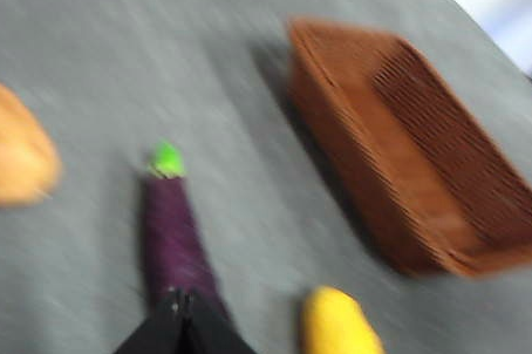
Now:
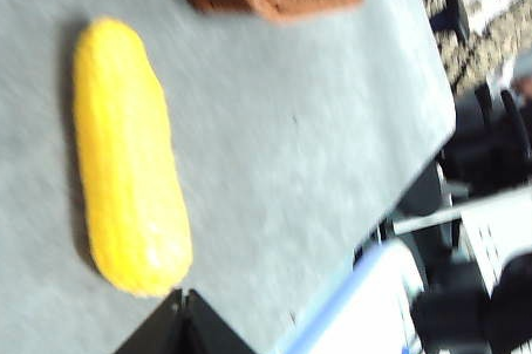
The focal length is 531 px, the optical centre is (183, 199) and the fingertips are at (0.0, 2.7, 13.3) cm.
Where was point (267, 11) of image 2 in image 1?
[462, 270]
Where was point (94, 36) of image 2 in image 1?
[318, 301]
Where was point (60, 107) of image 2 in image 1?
[296, 352]
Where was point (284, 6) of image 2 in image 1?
[475, 264]
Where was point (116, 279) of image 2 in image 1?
out of view
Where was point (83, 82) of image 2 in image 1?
[309, 332]
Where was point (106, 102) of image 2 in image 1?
[326, 345]
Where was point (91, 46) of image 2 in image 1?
[317, 307]
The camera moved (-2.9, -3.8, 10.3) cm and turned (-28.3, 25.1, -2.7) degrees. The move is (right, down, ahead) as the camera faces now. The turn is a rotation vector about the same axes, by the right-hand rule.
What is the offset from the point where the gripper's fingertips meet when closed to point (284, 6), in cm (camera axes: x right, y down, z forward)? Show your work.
Same point in image 1: (475, 264)
Lens distortion: small
With the camera's turn undone = (475, 264) rotated by (28.3, -25.1, 2.7) degrees = (225, 4)
Parallax in x = 225 − 284 = -59 px
Pixels from centre = 225 − 183 = 42 px
Depth = (focal length × move right − pixels from centre × move ahead) / parallax = (531 × (-2.9) − 42 × 10.3) / (-59) = (-1539.9 − 432.6) / (-59) = -1972.5 / (-59) = 33.4 cm
Right of the camera = (x − centre x) × depth / focal length = (284 − 183) × 33.4 / 531 = 6.4 cm
Down from the camera = (y − centre y) × depth / focal length = (6 − 199) × 33.4 / 531 = -12.1 cm
From the fingertips = (right, down, depth) − fingertips = (6.4, -12.1, 33.4) − (0.0, 2.7, 13.3) = (6.4, -14.8, 20.1) cm
Between the fingers? no
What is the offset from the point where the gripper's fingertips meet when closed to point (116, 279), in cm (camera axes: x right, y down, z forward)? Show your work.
Same point in image 1: out of view, so can't triangulate
Estimated depth ≈ 23.7 cm
Right of the camera = (x − centre x) × depth / focal length = (116 − 183) × 23.7 / 531 = -3.0 cm
Down from the camera = (y − centre y) × depth / focal length = (279 − 199) × 23.7 / 531 = 3.6 cm
From the fingertips = (right, down, depth) − fingertips = (-3.0, 3.6, 23.7) − (0.0, 2.7, 13.3) = (-3.0, 0.9, 10.4) cm
Between the fingers? no
